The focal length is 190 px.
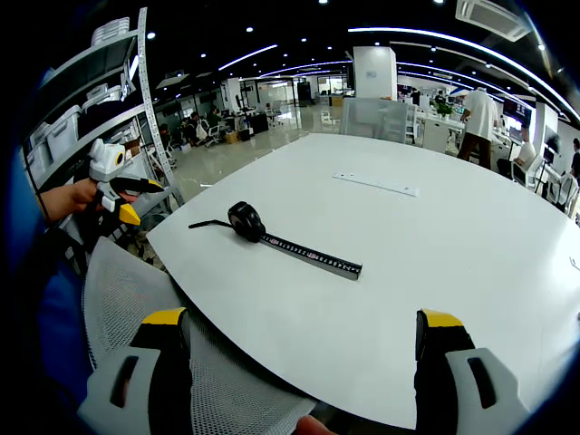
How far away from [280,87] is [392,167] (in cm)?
677.6

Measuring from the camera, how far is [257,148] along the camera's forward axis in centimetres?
386.0

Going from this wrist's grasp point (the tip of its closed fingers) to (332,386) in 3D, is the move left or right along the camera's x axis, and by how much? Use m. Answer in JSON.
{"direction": "right", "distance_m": 0.044}

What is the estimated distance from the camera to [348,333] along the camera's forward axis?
258 mm

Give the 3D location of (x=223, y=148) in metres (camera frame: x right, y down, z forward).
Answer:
(-1.937, -1.932, 4.490)

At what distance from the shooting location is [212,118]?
4756 mm

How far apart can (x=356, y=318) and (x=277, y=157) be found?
805 millimetres

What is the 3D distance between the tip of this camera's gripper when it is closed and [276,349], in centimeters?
18.6

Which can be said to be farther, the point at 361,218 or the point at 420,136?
the point at 420,136

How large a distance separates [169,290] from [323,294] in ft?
1.097

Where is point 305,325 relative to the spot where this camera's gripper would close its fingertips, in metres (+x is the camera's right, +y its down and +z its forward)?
(0.009, 0.104, 0.152)

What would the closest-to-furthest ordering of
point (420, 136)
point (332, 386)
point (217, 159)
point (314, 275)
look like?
point (332, 386) < point (314, 275) < point (420, 136) < point (217, 159)

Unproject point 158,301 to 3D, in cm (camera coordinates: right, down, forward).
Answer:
(-26.1, 14.8, 26.7)

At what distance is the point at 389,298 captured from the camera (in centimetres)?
29.2

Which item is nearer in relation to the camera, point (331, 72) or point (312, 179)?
point (312, 179)

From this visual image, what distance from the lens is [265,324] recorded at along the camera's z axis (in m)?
0.285

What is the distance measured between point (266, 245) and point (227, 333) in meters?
0.216

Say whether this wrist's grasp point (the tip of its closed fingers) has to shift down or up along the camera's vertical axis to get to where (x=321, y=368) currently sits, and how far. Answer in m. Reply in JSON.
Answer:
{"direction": "down", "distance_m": 0.150}

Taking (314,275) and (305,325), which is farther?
(314,275)

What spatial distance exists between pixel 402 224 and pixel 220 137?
18.823 feet

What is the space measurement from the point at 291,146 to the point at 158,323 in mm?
1066

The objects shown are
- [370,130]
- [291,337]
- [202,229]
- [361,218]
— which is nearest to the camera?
[291,337]

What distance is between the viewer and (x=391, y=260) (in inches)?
14.01

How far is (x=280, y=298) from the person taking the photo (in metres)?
0.323

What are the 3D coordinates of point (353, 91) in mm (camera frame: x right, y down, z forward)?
(1697, -3978, 4673)

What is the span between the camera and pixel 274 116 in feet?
17.490

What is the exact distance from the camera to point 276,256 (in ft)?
1.324
